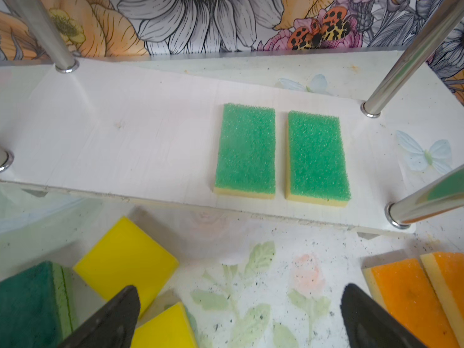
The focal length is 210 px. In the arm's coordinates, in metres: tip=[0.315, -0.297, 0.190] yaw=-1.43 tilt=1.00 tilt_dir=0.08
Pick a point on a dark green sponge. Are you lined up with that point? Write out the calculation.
Dark green sponge: pixel (13, 318)
Where the gripper would land if lowered vertically: (225, 307)
Error right in the image ≈ -0.195 m
Error up in the image ≈ -0.009 m
Image right, in the arm's axes = (cos(yaw), sin(yaw)) = (cos(-1.43), sin(-1.43)) = (0.140, -0.990)
Image up, in the arm's axes = (-sin(yaw), cos(yaw)) = (0.990, 0.140)
Move = error right × image right + error up × image up = -0.195 × (0.140, -0.990) + (-0.009) × (0.990, 0.140) = (-0.036, 0.192) m
Goal = tip + move = (0.315, -0.297) + (-0.036, 0.192) = (0.279, -0.105) m
Distance to move = √((-0.036)² + 0.192²) = 0.195 m
Lined up (within 0.02 m)? 0.195 ≥ 0.02, so no
